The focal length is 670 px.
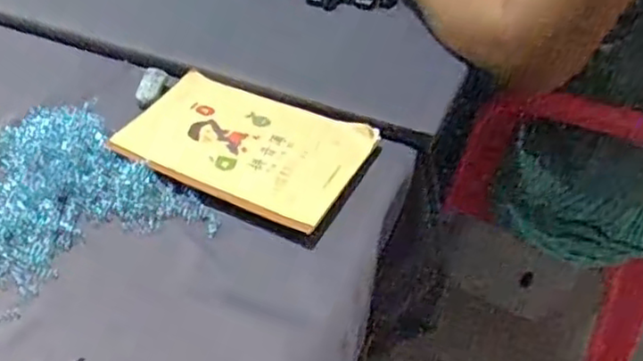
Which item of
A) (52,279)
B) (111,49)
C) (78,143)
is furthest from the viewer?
(111,49)

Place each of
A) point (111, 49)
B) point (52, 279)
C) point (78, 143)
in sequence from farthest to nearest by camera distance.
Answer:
1. point (111, 49)
2. point (78, 143)
3. point (52, 279)

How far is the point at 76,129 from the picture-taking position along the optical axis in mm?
599

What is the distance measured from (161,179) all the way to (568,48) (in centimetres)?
41.9

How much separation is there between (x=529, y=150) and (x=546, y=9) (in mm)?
165

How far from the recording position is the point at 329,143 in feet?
2.060

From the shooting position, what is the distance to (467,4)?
78.4 cm

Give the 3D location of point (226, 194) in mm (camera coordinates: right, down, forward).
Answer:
(-82, 12, 567)

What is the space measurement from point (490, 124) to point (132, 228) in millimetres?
403

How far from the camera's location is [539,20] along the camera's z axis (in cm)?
82.3

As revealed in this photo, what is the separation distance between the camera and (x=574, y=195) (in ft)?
2.662

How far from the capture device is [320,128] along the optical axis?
63.4 cm

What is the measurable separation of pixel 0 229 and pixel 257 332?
0.751ft

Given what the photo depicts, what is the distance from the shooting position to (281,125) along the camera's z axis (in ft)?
2.106

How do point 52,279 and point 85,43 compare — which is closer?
point 52,279

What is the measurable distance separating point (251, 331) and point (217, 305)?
0.033 m

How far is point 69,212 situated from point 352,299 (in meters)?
0.246

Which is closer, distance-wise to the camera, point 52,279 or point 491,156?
point 52,279

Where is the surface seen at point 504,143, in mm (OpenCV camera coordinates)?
(191, -39, 762)

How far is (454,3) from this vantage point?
0.793m

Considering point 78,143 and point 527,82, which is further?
point 527,82

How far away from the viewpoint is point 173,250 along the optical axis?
53.1 centimetres

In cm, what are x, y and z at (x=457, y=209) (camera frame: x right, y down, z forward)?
(15.5, 3.6, 81.8)
